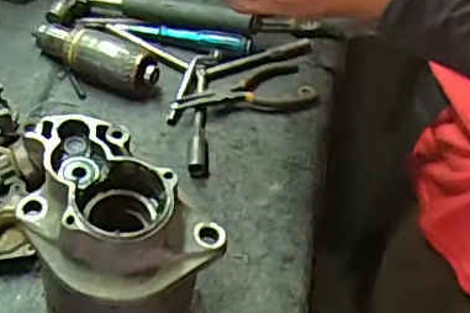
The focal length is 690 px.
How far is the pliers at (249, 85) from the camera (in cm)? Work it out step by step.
Opposite edges: (176, 101), (319, 100)
Physical size across the view ≈ 14.7 cm
Size in the image = √((319 - 176)² + (101 - 100)²) = 143 px
Depth = focal length × physical size / size in the image = 690 × 14.7 / 143 = 70.9 cm
